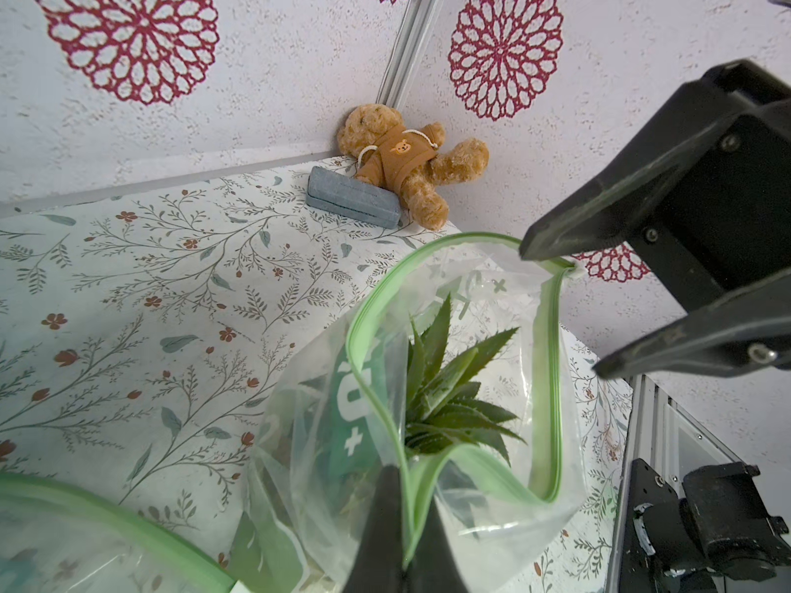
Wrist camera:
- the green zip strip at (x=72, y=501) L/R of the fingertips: left
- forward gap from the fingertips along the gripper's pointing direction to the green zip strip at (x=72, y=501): 0.088 m
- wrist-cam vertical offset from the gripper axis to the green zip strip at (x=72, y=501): down: 0.147 m
